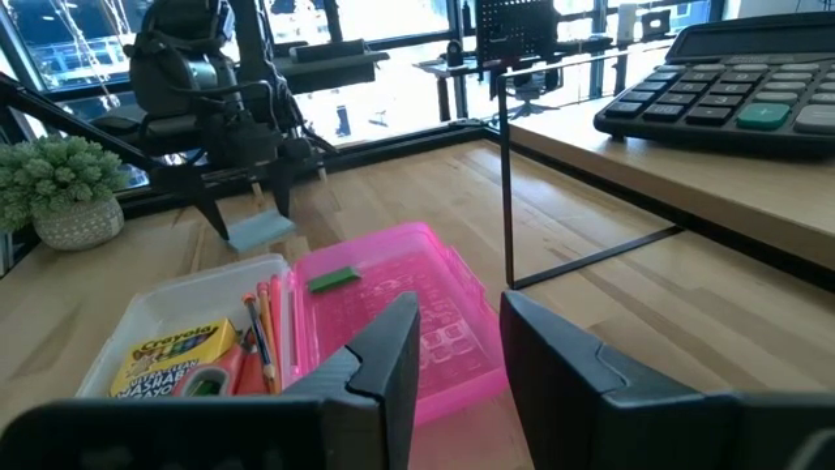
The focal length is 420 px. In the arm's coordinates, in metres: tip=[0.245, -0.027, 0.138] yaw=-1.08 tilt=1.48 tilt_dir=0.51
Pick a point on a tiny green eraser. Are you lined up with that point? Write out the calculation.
Tiny green eraser: pixel (335, 277)
Going straight down, the gripper lands: below the image
Offset right in the image ≈ -0.116 m
Offset up in the image ≈ 0.257 m
Image right, in the arm's axes = (cos(yaw), sin(yaw)) = (cos(-1.08), sin(-1.08)) = (0.471, -0.882)
Image up, in the arm's axes = (-sin(yaw), cos(yaw)) = (0.882, 0.471)
Move = offset right · image right + offset up · image up = -0.116 · (0.471, -0.882) + 0.257 · (0.882, 0.471) = (0.172, 0.223) m
New position = tip + move = (0.245, -0.027) + (0.172, 0.223) = (0.417, 0.196) m
Length of the move = √(0.172² + 0.223²) = 0.282 m
Lined up (within 0.02 m)? 0.282 ≥ 0.02, so no
